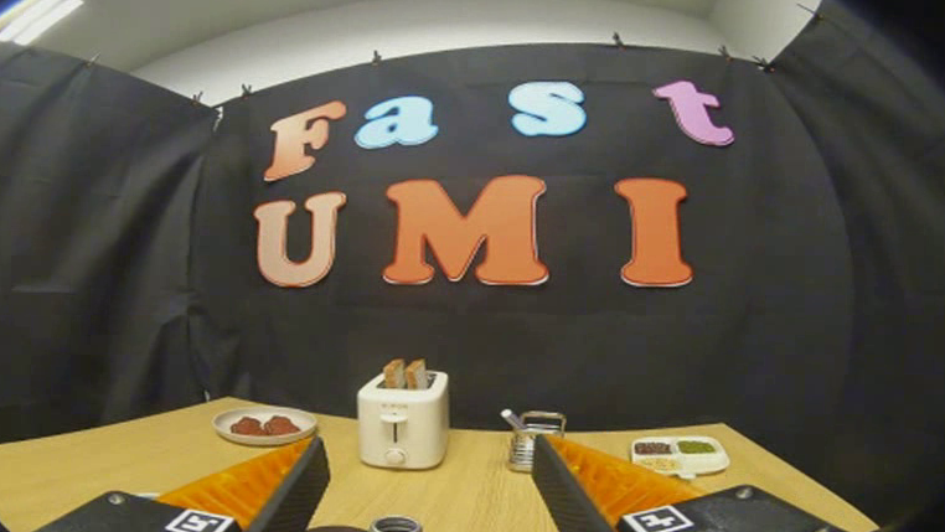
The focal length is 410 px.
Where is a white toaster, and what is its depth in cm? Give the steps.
Position in the image: (404, 417)
Endpoints: (359, 420), (448, 418)
Size in the image = sqrt((448 - 359)**2 + (420 - 418)**2) = 89 px
Actual size ~ 14.4 cm
Distance from the camera = focal length * actual size / size in the image = 410 * 14.4 / 89 = 66.3 cm
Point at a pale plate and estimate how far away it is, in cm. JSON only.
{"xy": [262, 413], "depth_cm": 89.3}
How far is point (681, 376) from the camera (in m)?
0.777
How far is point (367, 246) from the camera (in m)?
1.010
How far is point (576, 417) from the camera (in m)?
0.856
